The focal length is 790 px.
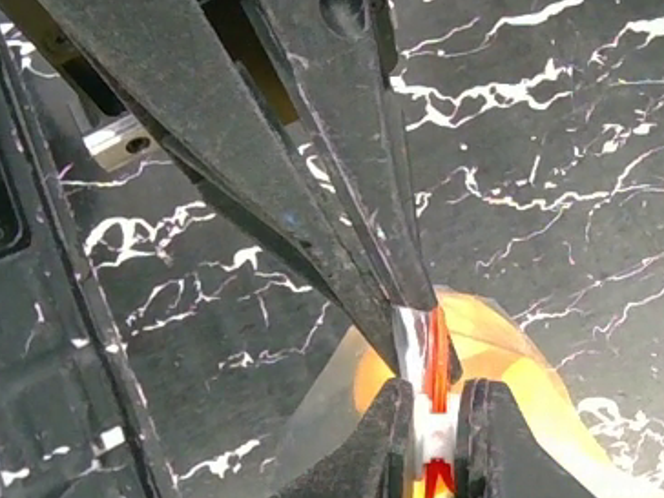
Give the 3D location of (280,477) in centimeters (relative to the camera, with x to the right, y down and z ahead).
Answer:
(-2.5, 11.3, 39.7)

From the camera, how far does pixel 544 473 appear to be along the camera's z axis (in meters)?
0.094

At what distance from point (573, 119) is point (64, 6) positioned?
0.355m

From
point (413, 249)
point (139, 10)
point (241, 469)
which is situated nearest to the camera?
point (139, 10)

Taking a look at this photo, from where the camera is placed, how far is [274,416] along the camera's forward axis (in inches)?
16.05

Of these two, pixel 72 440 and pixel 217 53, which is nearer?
pixel 217 53

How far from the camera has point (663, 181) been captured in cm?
41.6

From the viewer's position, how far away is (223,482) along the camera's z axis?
0.401m

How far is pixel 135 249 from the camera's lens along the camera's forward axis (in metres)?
0.449

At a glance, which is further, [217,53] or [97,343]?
[97,343]

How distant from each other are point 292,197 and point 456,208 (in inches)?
11.40

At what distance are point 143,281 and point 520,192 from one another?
20.7 cm

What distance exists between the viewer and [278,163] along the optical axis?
0.485 ft

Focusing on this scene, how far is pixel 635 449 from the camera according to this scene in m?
0.373

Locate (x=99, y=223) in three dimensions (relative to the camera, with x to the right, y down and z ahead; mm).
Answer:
(-121, -13, 457)

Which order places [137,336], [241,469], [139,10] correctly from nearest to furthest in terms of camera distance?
1. [139,10]
2. [241,469]
3. [137,336]

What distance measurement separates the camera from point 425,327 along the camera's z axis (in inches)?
6.25

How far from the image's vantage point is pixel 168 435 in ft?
1.355

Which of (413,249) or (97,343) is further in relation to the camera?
(97,343)

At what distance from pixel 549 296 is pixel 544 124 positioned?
0.329 ft

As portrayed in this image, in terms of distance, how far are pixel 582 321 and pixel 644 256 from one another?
51mm

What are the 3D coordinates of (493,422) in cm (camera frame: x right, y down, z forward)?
(2.4, 2.6, 11.7)

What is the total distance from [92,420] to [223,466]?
7.2cm
